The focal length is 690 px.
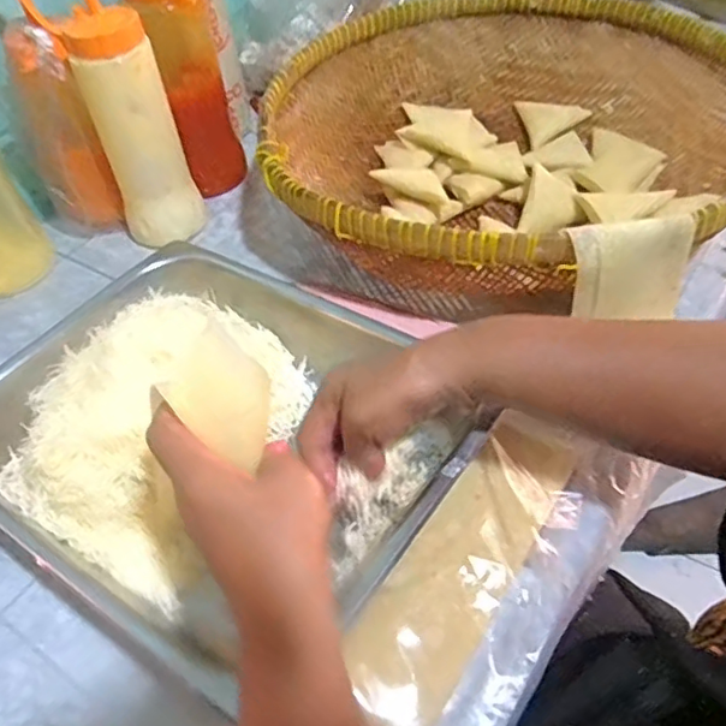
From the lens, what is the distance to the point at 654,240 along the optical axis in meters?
0.47

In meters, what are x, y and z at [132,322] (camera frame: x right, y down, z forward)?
(-0.154, -0.025, 0.459)

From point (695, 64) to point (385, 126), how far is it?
0.991ft

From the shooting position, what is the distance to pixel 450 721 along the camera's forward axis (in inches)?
13.51

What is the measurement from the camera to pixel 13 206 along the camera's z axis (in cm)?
62.3

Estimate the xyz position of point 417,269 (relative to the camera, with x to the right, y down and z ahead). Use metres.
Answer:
(0.040, -0.067, 0.513)

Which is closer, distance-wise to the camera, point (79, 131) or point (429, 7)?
point (79, 131)

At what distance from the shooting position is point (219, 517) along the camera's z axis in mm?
293

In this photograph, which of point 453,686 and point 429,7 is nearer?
point 453,686

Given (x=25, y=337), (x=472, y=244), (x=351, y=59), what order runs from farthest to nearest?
(x=351, y=59) → (x=25, y=337) → (x=472, y=244)

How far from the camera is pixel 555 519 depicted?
40.7 cm

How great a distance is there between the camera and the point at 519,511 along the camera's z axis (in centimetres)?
41.7

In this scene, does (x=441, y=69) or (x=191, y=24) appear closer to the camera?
(x=191, y=24)

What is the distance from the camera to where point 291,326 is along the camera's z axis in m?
0.53

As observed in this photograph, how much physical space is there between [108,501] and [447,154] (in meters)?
0.46

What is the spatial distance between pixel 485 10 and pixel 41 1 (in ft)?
1.45

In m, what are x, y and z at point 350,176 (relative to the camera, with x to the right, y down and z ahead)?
(-0.013, -0.182, 0.698)

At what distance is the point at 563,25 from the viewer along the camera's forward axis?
76.4 cm

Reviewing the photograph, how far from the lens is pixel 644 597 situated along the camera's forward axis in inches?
17.85

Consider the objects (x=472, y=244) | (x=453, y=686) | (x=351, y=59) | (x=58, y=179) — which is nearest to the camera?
(x=453, y=686)

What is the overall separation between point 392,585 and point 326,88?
0.53 metres

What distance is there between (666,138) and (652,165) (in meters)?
0.05

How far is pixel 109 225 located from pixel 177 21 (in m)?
0.20
